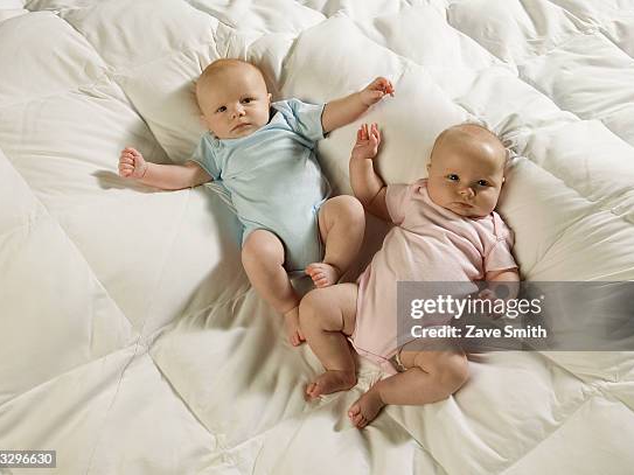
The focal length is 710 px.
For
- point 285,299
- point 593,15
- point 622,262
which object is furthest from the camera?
point 593,15

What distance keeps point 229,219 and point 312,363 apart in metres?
0.33

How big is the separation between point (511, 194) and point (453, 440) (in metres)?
0.41

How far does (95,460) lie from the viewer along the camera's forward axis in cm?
100

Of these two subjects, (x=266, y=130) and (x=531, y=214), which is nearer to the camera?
(x=531, y=214)

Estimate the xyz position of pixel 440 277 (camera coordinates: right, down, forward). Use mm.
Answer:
(192, 62, 1096)

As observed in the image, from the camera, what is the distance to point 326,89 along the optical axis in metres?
1.34

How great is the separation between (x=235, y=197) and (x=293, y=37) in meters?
0.37

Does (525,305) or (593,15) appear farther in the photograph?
(593,15)

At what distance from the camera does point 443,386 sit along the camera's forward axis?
100 cm

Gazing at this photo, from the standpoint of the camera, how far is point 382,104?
1.26 meters

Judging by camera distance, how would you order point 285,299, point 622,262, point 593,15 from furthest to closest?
point 593,15, point 285,299, point 622,262

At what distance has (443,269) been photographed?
3.59 feet

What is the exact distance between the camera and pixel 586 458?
2.82 ft

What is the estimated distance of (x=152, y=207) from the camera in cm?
126

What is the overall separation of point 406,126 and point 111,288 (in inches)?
22.3

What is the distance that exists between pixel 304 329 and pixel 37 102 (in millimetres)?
654

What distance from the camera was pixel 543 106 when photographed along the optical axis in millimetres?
1250

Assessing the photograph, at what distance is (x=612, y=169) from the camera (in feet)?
3.58

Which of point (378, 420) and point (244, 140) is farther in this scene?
point (244, 140)

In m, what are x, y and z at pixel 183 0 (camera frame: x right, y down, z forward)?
(-0.29, -0.51, 1.53)

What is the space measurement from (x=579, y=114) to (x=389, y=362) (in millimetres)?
580

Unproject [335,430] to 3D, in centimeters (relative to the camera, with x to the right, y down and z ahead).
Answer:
(3, 28, 104)
